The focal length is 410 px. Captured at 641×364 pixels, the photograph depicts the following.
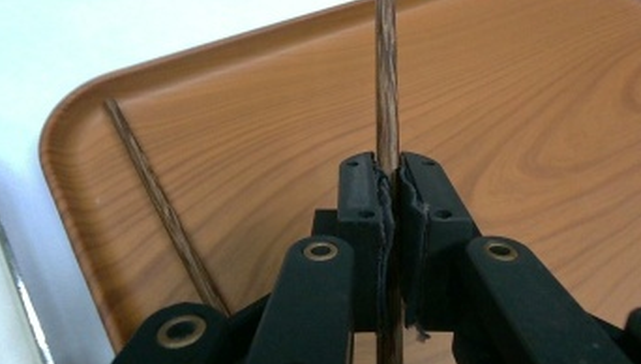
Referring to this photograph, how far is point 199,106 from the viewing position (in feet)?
0.59

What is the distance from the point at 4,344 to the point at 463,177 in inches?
6.80

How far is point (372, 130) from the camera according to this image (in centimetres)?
18.5

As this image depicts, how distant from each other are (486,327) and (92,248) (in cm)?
12.6

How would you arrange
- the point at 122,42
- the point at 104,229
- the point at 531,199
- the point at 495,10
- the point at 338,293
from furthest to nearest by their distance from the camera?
the point at 495,10
the point at 122,42
the point at 531,199
the point at 104,229
the point at 338,293

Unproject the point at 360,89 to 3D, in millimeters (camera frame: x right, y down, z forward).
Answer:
(20, -45, 197)

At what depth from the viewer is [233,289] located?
0.14 meters

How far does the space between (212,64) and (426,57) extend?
4.32 inches

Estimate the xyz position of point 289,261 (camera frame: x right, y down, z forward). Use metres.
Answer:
(-0.005, 0.014, 0.071)

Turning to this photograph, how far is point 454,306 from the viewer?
0.08m

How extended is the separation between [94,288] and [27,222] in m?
0.04

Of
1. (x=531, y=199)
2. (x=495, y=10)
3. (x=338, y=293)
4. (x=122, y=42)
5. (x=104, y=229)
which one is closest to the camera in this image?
(x=338, y=293)

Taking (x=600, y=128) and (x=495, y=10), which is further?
(x=495, y=10)

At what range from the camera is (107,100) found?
17.0 centimetres

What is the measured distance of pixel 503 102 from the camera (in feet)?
0.67

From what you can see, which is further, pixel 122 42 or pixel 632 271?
pixel 122 42

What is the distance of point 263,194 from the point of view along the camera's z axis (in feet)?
0.53

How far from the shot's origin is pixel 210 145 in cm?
17.0

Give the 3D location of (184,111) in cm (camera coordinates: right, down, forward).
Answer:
(-5.8, -3.0, 17.7)

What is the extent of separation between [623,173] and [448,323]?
16.8 cm

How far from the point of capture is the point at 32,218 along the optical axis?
15.0 cm

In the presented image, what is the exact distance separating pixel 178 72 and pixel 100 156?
1.94 inches

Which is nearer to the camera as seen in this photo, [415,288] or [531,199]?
[415,288]
